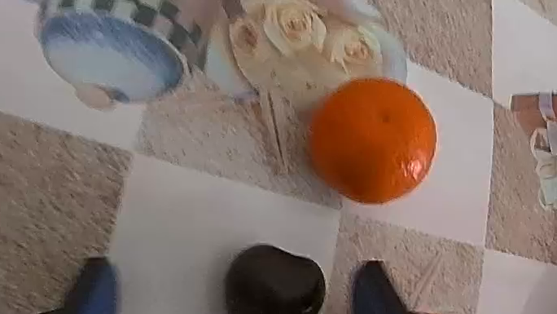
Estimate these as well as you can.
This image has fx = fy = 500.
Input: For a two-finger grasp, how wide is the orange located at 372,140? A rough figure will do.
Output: I'd put it at 4 cm.
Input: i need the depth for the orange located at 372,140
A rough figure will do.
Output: About 13 cm from the camera.
